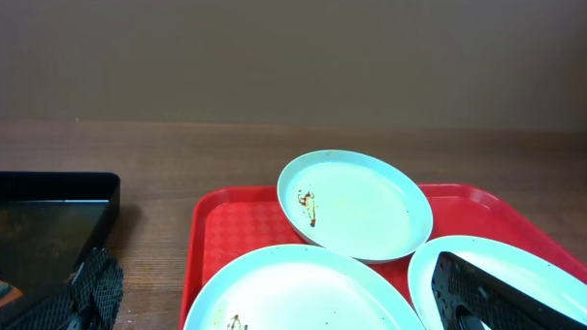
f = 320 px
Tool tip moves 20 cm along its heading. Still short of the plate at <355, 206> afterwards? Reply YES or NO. YES
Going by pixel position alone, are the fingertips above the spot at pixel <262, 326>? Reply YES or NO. YES
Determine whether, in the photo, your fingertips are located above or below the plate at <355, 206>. Below
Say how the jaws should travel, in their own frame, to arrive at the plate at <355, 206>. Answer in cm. Right 10 cm / down 16 cm / forward 26 cm
